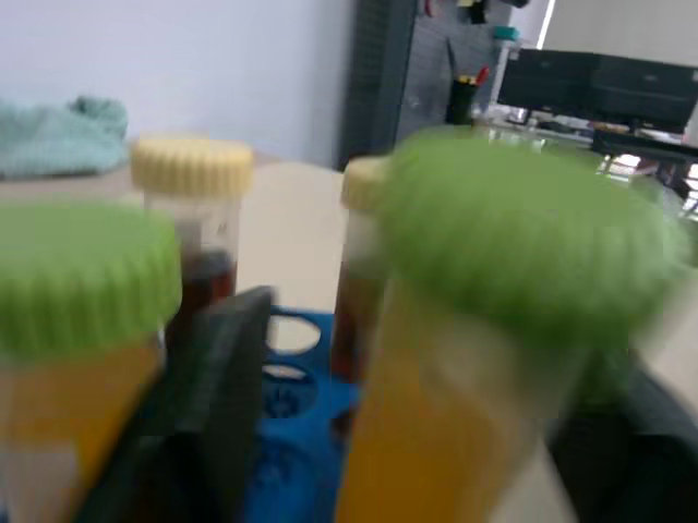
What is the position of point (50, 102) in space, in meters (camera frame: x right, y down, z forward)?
(-0.365, -0.195, 0.517)

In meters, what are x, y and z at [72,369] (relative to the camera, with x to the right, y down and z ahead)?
(-0.041, 0.016, 0.063)

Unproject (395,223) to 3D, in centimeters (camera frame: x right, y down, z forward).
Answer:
(0.7, -0.6, 6.8)

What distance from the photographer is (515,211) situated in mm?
60

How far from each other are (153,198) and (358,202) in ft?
0.195

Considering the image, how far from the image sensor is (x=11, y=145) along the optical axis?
1.433ft

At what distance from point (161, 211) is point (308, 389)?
78 mm

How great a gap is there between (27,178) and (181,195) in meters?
0.422

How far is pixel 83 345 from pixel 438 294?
0.051m

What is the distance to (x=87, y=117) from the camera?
0.506m

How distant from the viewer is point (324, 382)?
0.498 ft

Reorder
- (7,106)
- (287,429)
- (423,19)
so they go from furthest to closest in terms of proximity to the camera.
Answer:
(423,19)
(7,106)
(287,429)

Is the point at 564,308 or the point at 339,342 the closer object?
the point at 564,308

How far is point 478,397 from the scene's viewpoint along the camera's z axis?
66mm

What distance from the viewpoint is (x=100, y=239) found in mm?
67

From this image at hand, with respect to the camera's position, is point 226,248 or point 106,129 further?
point 106,129

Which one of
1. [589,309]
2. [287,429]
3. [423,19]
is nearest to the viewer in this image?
[589,309]

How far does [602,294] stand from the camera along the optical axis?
5.4 cm

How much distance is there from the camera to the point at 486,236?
0.191 ft

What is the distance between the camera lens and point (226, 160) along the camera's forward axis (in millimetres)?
128

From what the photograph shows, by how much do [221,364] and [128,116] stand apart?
2.169 ft

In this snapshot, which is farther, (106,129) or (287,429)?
(106,129)

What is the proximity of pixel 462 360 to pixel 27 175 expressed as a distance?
51.3cm
